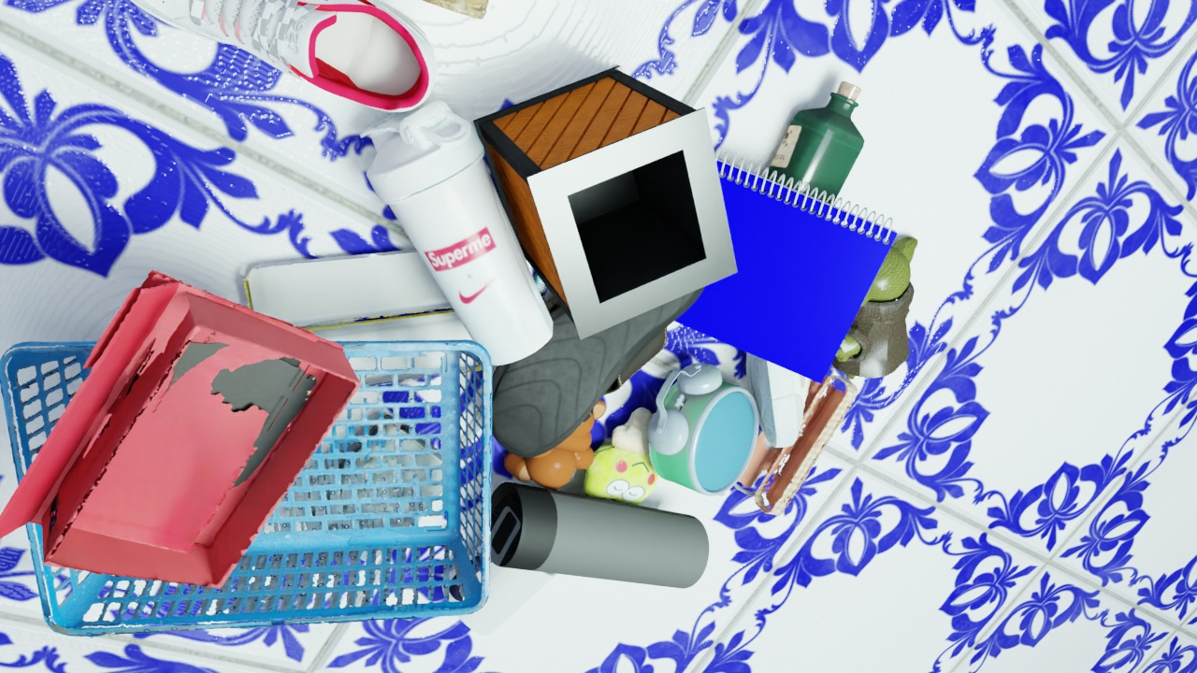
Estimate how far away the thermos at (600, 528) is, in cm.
90.4
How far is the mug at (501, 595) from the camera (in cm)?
91.5
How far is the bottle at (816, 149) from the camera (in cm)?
83.3
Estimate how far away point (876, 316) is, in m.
0.894
